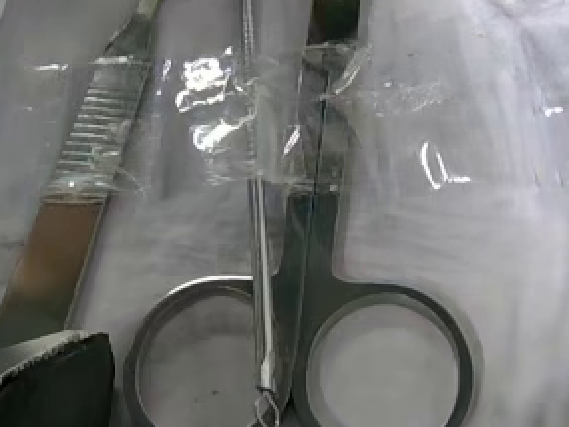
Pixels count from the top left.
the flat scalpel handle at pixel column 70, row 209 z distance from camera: 0.123 m
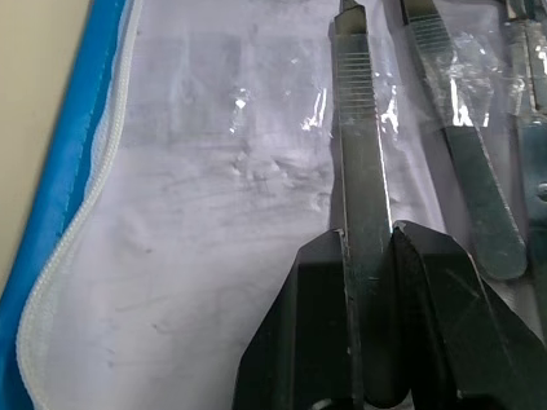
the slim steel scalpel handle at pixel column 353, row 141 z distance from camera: 0.119 m
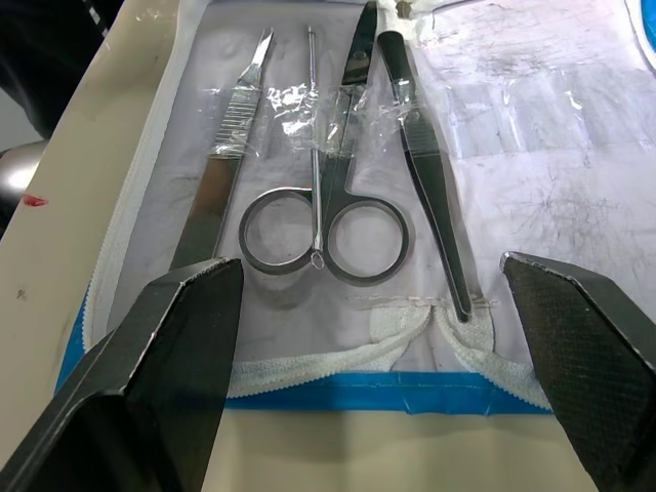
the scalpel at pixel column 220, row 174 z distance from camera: 0.124 m
